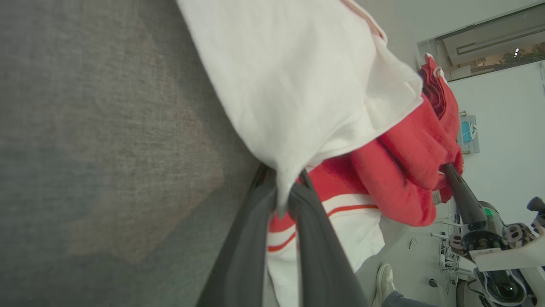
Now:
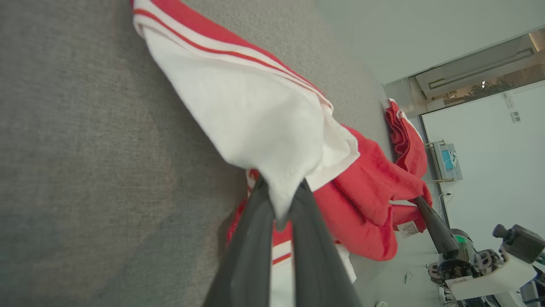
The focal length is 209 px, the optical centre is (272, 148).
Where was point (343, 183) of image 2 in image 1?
[394, 138]
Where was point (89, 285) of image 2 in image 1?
[65, 251]
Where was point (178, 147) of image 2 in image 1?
[184, 71]
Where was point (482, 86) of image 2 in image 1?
[515, 54]
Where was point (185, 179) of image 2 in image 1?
[194, 116]
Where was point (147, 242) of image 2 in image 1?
[146, 197]
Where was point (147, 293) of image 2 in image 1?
[148, 262]
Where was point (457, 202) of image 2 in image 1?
[470, 176]
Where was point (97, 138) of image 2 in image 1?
[63, 42]
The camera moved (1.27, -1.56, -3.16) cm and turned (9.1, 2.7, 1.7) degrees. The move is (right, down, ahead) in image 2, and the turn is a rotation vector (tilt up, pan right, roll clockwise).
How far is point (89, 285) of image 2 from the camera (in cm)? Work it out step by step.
Match in image 1: (65, 251)
Lens distortion: too large to triangulate
Estimated depth: about 8.1 cm
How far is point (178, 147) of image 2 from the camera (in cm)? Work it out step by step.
Match in image 1: (184, 71)
Lens distortion: small
Corrected for the turn = (184, 71) rotated by (-9.1, -2.7, -1.7) degrees = (175, 108)
Shift in y = 108 - 147 = -39 px
Pixels from centre = 108 - 148 = -40 px
Depth = (focal length * move down - pixels from centre * move ahead) / shift = (209 * (-1.56) - (-40) * (-3.16)) / (-39) = (-326.04 - 126.4) / (-39) = -452.44 / (-39) = 11.6 cm
